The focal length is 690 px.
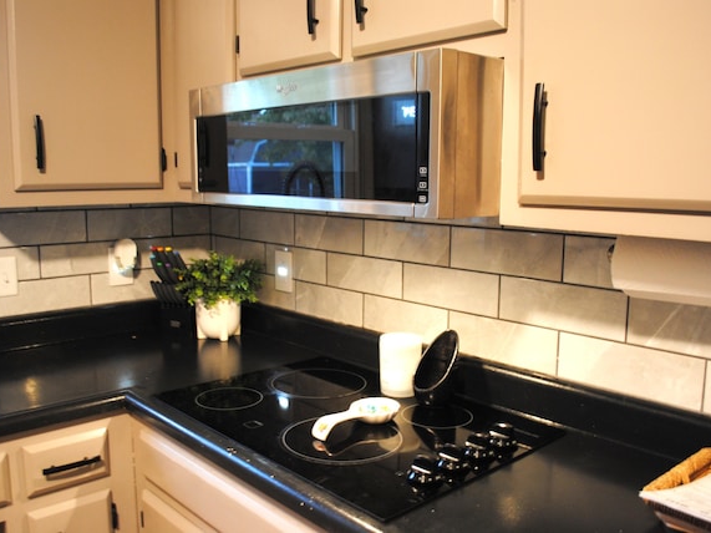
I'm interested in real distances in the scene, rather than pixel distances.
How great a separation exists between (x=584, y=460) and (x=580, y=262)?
0.40m

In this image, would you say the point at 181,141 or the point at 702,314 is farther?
the point at 181,141

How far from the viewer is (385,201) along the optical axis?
130 centimetres

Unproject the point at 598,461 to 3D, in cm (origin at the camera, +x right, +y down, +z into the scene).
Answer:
(46, 37, 131)

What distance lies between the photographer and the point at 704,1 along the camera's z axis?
3.05ft

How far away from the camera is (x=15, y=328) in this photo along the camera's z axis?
80.5 inches

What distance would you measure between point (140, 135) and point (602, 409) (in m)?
1.40

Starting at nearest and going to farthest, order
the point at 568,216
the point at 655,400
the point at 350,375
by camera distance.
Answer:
the point at 568,216 < the point at 655,400 < the point at 350,375

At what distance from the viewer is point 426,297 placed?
1.77 meters

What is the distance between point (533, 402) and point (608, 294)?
0.30 meters

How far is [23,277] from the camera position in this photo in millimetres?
2063

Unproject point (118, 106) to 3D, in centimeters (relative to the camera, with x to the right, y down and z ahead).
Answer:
(-66, -44, 190)

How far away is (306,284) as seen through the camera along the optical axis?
2.13m

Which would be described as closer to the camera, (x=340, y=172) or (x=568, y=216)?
(x=568, y=216)

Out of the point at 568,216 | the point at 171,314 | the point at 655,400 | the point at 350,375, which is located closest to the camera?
the point at 568,216

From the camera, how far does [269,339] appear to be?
2.21 metres

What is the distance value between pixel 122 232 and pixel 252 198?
825 millimetres

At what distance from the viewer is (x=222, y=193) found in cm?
173

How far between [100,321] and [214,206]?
1.85 feet

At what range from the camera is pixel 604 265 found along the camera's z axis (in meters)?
1.41

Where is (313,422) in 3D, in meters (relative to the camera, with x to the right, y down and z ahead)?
(-0.09, 0.34, 1.49)

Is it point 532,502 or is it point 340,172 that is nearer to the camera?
point 532,502

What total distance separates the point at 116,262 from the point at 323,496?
1.39 meters
